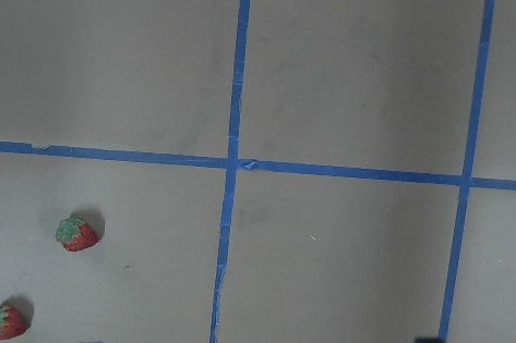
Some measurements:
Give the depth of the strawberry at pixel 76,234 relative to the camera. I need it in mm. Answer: 461 mm
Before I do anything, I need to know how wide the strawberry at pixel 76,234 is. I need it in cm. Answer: 3.4 cm
